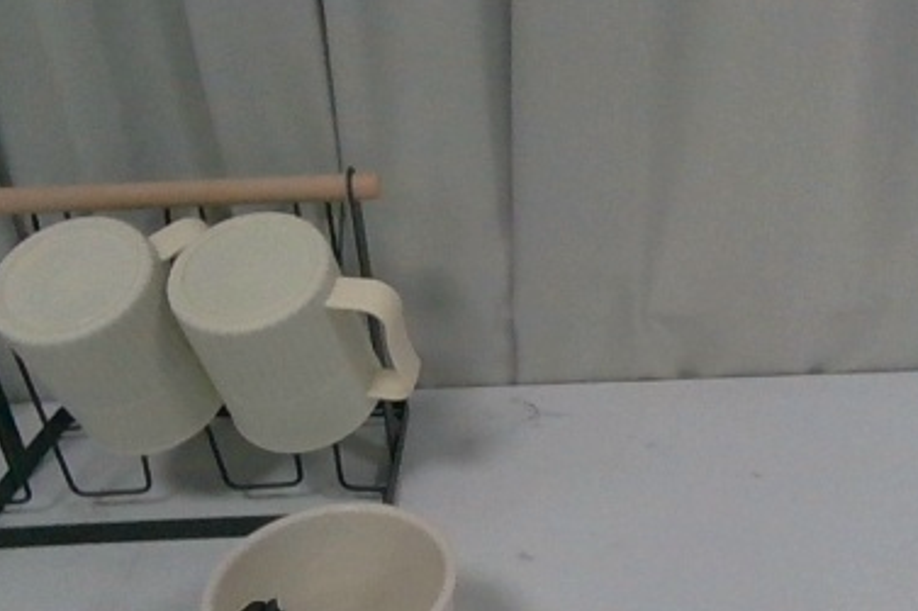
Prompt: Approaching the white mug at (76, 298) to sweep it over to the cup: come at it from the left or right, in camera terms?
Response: Left.

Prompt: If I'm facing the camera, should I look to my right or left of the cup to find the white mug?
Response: Right.

